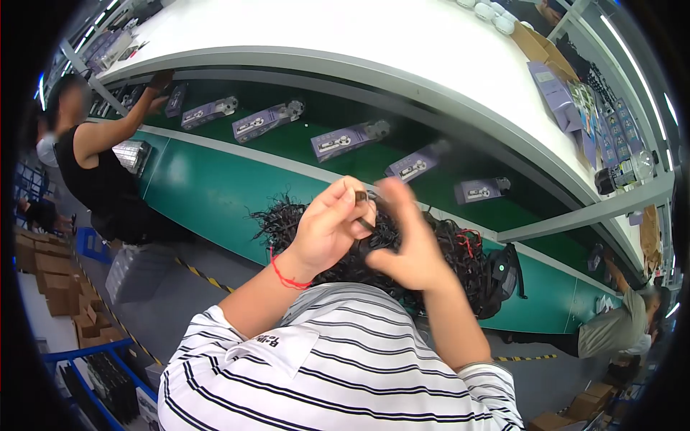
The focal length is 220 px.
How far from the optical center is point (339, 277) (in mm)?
642

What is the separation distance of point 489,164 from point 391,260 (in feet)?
2.52

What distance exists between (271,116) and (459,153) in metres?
0.74

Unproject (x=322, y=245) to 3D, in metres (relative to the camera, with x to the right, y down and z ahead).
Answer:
(-0.032, 0.031, 0.245)

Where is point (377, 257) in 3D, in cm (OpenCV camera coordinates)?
(3.1, 4.7, 25.7)

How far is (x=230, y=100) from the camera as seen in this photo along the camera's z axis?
79.4 cm

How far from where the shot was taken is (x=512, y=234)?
734 millimetres

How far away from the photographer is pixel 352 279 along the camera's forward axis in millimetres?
630

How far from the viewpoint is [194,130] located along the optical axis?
80.7 centimetres

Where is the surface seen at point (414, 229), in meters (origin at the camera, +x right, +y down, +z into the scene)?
(0.081, 0.015, 0.279)

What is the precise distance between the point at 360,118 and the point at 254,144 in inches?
17.38

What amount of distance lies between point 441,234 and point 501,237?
1.066 feet

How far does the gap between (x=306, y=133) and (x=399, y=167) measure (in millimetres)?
392

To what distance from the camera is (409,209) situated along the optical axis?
28.4cm

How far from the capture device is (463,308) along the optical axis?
303 mm

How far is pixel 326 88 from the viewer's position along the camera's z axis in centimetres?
79.1

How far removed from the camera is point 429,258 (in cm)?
28.3
